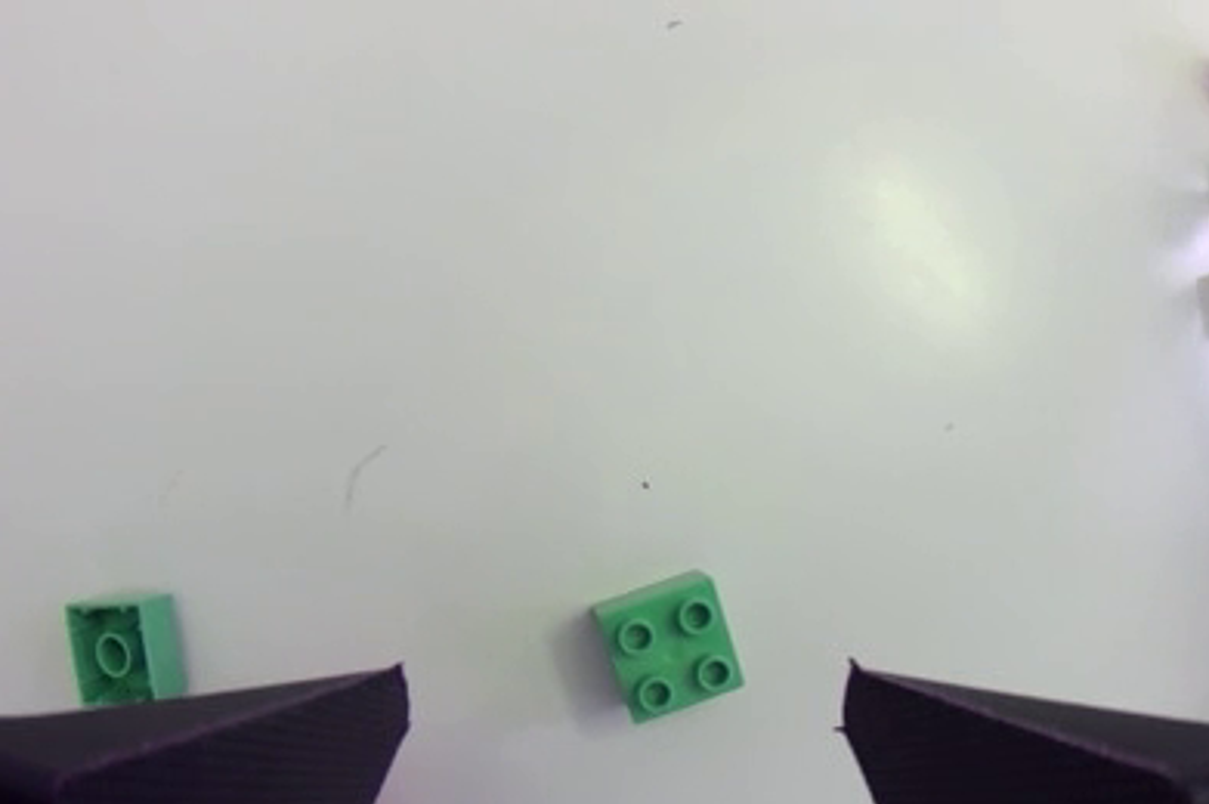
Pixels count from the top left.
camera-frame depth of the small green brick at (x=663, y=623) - 18 centimetres
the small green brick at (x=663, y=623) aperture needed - 3 centimetres
